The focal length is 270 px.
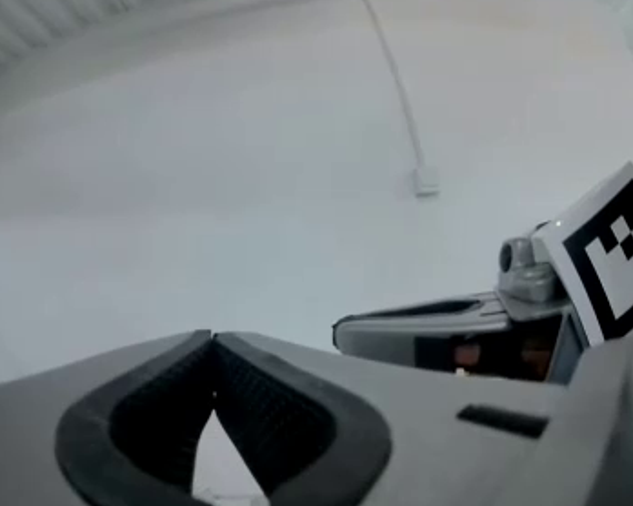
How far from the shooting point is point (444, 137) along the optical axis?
1065 millimetres

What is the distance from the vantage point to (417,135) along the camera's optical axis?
105.7 centimetres

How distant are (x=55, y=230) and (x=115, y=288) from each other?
49.3 cm

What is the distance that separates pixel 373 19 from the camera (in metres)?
1.07

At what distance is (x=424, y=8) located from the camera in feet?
3.61

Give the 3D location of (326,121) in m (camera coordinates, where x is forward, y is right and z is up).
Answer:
(1.035, 0.062, 0.510)

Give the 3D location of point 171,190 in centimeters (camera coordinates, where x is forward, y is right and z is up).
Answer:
(98.5, -57.5, 24.8)

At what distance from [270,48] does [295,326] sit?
1.18m

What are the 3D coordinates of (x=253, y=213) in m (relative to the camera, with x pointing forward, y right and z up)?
(1.000, -0.227, 0.143)

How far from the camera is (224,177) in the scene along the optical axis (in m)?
1.00

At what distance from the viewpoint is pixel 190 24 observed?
101.9 centimetres

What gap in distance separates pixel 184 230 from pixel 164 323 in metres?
0.38

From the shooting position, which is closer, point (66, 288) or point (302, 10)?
point (66, 288)

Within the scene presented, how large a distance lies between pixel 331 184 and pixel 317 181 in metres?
0.06

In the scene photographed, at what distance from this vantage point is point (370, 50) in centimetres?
106.5

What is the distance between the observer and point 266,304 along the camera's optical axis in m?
0.99

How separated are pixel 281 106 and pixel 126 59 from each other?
952 mm

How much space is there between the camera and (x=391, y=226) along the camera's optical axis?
1.03 metres

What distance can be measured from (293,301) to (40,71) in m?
2.17
